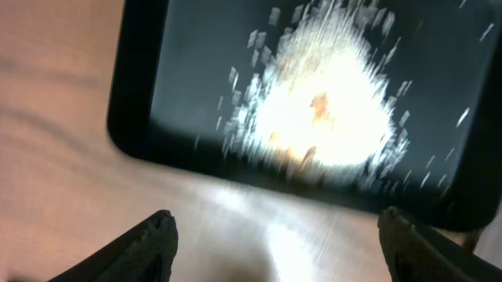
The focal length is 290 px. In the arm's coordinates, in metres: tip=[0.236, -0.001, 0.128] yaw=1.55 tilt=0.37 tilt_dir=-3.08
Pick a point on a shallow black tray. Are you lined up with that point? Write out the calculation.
Shallow black tray: at (198, 4)
Going straight down, the gripper lands at: (279, 149)
Error right in the image ≈ -0.063 m
Error up in the image ≈ 0.110 m
Image right, in the arm's axes = (cos(yaw), sin(yaw)) = (cos(1.55), sin(1.55)) = (0.021, 1.000)
Image up, in the arm's axes = (-sin(yaw), cos(yaw)) = (-1.000, 0.021)
Move = error right × image right + error up × image up = -0.063 × (0.021, 1.000) + 0.110 × (-1.000, 0.021) = (-0.111, -0.061) m
Target = tip + move = (0.236, -0.001) + (-0.111, -0.061) = (0.125, -0.062) m
Distance to move = √((-0.111)² + (-0.061)²) = 0.127 m
Lined up (within 0.02 m)? 0.127 ≥ 0.02, so no
